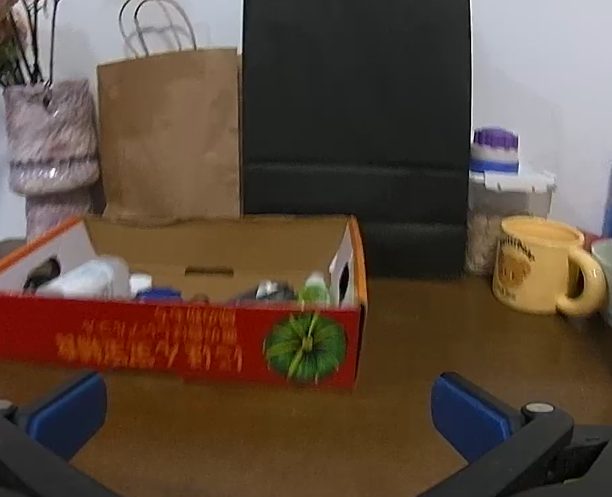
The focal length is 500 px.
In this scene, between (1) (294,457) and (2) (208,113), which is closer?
(1) (294,457)

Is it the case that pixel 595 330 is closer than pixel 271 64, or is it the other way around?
pixel 595 330

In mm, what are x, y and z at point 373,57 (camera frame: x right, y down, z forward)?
(74, -206, 507)

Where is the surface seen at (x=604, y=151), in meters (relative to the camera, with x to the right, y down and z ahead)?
(0.428, -0.139, 0.610)

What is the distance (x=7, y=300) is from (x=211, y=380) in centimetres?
18.0

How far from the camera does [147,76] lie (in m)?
0.596

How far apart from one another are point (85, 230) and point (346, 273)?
32.7cm

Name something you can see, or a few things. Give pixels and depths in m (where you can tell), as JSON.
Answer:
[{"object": "green spray bottle", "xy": [314, 294]}, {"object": "yellow mug", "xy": [545, 267], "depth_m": 0.465}]

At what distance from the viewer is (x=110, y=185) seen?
2.135 feet

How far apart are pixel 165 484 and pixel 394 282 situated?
362 millimetres

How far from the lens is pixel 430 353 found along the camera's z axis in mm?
412

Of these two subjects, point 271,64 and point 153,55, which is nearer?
point 271,64

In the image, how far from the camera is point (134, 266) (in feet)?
1.912

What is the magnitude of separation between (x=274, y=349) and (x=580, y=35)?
583 millimetres

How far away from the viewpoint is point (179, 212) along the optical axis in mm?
619

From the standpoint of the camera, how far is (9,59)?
1.777ft

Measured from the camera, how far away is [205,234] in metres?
0.565

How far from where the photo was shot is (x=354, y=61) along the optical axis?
0.512 metres
